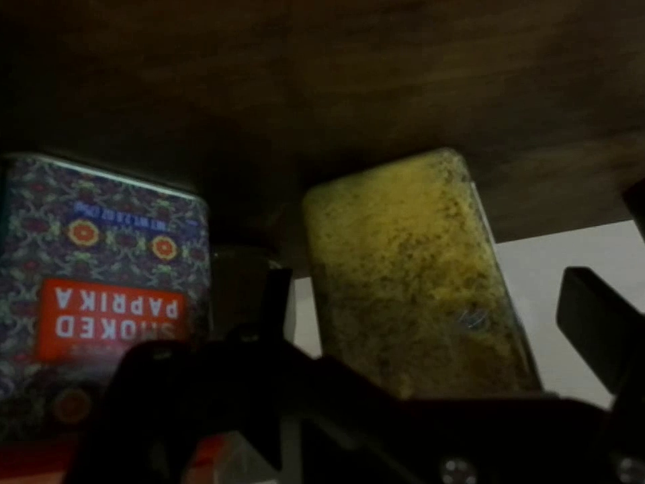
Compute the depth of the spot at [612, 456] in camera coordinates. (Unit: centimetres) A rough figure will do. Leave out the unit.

7

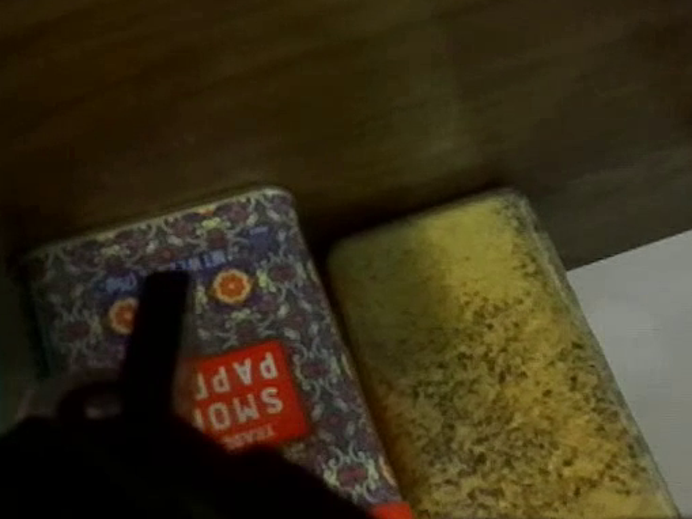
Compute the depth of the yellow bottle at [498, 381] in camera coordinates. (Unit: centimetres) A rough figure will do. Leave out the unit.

24

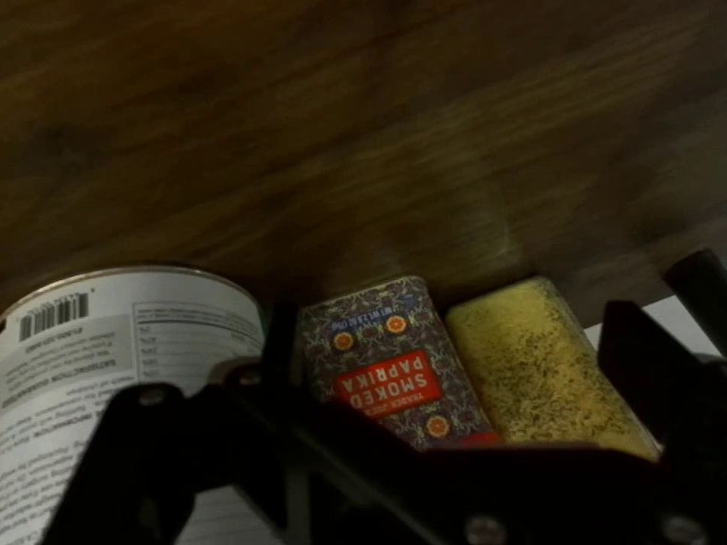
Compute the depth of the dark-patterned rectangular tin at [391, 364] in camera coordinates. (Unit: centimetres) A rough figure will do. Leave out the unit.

21

